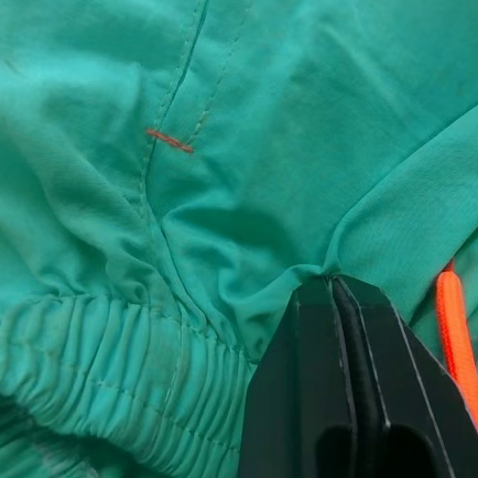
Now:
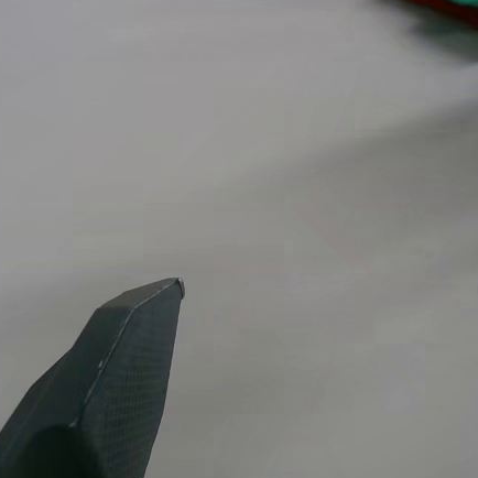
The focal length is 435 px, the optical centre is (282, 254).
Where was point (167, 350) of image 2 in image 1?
on the gripper
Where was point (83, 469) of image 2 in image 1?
on the gripper
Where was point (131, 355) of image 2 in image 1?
on the gripper
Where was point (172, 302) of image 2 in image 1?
on the gripper
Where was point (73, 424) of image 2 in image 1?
on the gripper
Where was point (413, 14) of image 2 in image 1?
out of view
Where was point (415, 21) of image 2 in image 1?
out of view
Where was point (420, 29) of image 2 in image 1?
out of view
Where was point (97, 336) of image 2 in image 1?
on the gripper
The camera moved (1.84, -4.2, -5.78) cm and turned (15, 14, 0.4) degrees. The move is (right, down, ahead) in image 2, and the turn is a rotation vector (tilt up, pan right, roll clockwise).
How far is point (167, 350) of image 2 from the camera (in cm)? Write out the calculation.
Match in image 1: it moves with the camera, so can't triangulate
Estimated depth ≈ 9.0 cm
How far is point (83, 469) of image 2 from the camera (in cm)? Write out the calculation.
Match in image 1: it moves with the camera, so can't triangulate
Estimated depth ≈ 5.7 cm
